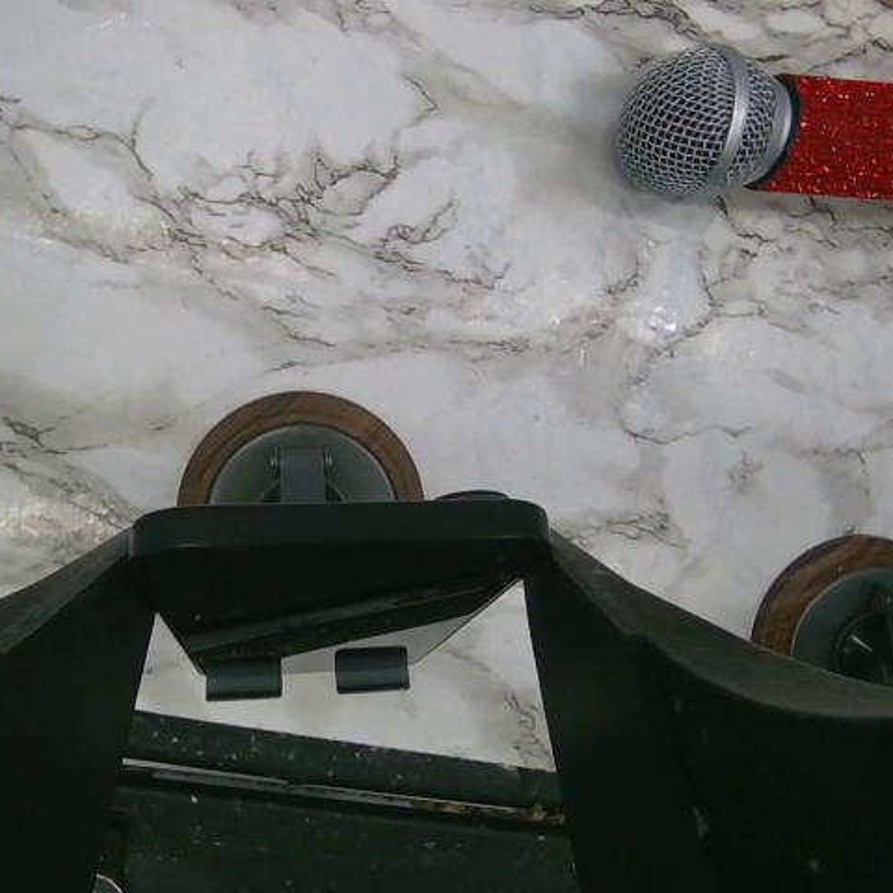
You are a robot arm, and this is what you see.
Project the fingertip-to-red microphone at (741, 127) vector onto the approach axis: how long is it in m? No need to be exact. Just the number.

0.15

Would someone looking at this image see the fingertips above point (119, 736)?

yes

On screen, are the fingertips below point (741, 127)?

yes

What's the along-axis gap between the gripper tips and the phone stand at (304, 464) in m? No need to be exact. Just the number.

0.08

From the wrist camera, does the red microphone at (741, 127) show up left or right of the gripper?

right

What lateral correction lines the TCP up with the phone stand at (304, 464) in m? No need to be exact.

left by 0.02

